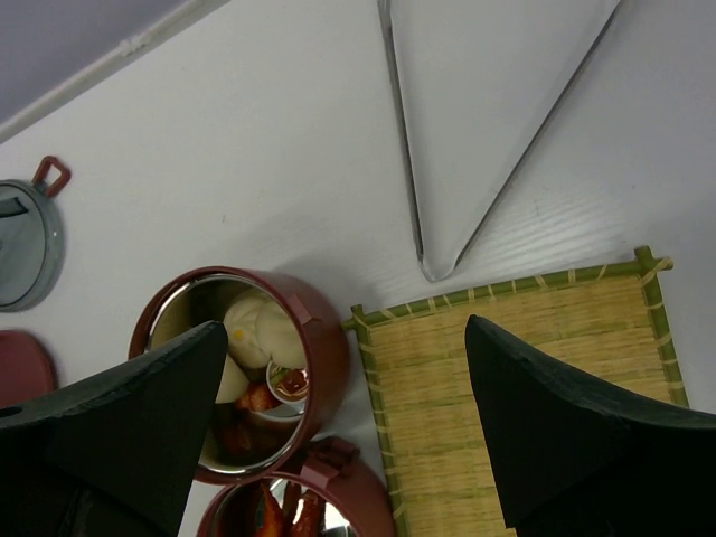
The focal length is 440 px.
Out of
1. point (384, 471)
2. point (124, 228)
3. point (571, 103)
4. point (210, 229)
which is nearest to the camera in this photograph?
point (571, 103)

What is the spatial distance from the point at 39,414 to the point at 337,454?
0.294m

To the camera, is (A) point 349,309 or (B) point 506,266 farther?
(A) point 349,309

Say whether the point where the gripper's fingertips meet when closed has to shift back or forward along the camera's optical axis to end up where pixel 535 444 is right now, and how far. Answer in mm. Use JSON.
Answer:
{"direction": "back", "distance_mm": 57}

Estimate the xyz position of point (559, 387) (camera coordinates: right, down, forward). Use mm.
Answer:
(40, 23, 87)

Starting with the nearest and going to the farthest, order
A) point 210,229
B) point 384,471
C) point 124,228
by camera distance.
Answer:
point 384,471, point 210,229, point 124,228

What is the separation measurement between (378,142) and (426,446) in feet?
0.796

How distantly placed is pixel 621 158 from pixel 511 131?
77 millimetres

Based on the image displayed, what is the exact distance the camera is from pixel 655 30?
303 mm

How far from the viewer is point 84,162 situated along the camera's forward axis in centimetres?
45.8

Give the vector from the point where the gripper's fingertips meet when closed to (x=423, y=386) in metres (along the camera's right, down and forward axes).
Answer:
(0.053, 0.069, 0.188)

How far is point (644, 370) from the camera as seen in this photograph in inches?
11.48

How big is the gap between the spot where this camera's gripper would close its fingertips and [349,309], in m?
0.215

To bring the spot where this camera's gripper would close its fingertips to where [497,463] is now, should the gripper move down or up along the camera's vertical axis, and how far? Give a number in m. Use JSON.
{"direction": "down", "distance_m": 0.032}

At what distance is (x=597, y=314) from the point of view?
0.983 feet

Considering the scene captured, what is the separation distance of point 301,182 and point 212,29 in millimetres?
181

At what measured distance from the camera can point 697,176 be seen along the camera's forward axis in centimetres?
29.2

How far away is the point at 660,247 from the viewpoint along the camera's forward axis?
0.297 m

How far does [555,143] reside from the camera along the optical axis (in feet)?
1.049

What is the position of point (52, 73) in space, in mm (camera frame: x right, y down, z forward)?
(-324, -209, 460)

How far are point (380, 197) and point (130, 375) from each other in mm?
285

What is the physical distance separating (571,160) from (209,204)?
0.306m

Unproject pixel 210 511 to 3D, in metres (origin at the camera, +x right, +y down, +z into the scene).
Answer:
(-0.111, 0.179, 0.327)

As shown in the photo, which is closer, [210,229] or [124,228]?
[210,229]

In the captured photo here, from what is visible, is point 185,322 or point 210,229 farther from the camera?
point 210,229

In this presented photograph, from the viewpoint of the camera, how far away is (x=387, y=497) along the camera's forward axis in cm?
34.1

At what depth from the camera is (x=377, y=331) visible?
0.340 metres
